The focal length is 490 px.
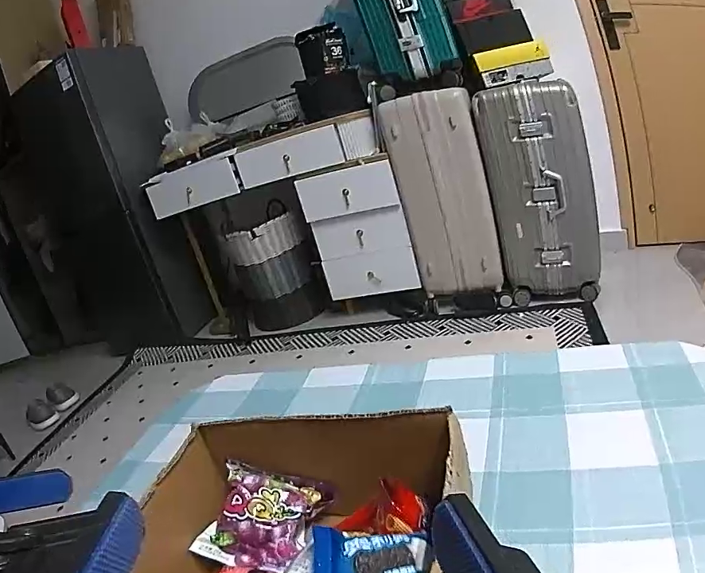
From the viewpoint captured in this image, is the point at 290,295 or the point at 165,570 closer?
the point at 165,570

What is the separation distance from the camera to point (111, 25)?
6.428ft

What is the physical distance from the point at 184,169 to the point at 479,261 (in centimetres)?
133.4

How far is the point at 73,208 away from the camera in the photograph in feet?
6.638

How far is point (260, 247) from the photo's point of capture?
2.184 meters

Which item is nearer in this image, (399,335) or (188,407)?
(188,407)

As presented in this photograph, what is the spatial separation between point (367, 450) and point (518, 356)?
0.305 metres

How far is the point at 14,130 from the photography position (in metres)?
2.019

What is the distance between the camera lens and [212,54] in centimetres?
215.3

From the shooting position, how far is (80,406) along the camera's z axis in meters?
1.975

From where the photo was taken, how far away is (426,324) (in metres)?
2.070

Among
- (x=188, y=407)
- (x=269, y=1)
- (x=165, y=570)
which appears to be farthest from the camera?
(x=269, y=1)

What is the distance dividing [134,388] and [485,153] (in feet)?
6.104

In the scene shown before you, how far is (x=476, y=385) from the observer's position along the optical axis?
0.536 m

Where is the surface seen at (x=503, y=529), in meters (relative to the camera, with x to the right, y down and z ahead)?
(0.123, 0.181, 0.333)

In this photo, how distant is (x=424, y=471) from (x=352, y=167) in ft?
6.092

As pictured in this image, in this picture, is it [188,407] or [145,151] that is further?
[145,151]

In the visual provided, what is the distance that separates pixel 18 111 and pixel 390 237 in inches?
74.03

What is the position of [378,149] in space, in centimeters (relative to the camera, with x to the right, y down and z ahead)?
(12.0, -59.2, 205.0)

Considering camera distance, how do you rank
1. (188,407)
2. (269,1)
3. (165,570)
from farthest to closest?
(269,1) → (188,407) → (165,570)

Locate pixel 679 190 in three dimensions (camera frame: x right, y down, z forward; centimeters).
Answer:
(174.5, -59.0, 215.1)

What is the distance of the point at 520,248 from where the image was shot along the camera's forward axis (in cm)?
204.9

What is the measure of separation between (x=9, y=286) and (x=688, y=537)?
10.713 ft
